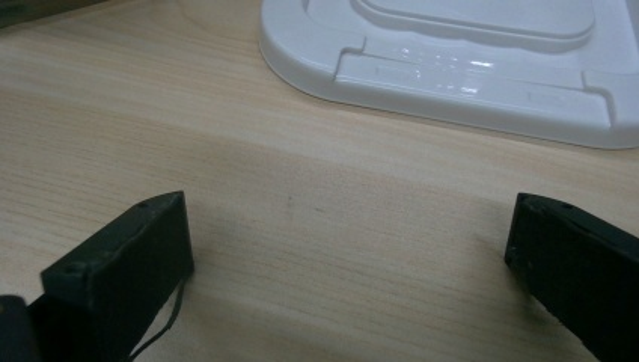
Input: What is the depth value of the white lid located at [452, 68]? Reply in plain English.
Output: The camera sees the white lid located at [452, 68] at a depth of 0.121 m.
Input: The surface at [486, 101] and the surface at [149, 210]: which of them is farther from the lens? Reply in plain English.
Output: In this photo, of the surface at [486, 101] and the surface at [149, 210], the more distant one is the surface at [486, 101].
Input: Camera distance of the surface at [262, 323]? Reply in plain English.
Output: The depth of the surface at [262, 323] is 0.089 m.
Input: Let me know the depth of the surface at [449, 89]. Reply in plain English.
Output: The surface at [449, 89] sits 0.115 m from the camera.
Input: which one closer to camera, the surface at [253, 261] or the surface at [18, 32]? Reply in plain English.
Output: Out of the surface at [253, 261] and the surface at [18, 32], closest to the camera is the surface at [253, 261].
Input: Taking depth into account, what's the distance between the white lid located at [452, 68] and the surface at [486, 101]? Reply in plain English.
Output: The distance separating the white lid located at [452, 68] and the surface at [486, 101] is roughly 0.018 m.
